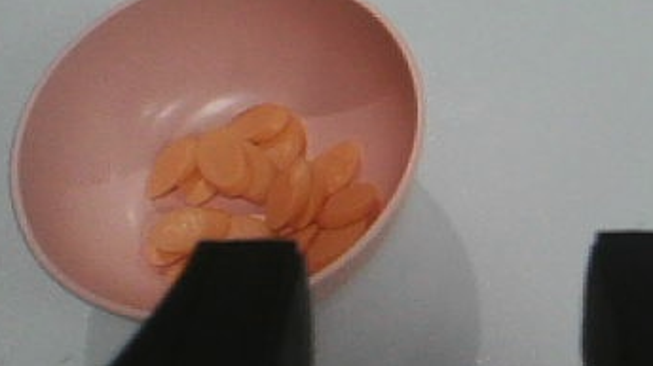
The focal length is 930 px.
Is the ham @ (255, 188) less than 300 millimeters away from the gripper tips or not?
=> yes
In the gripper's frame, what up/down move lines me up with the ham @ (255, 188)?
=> 95 millimeters down
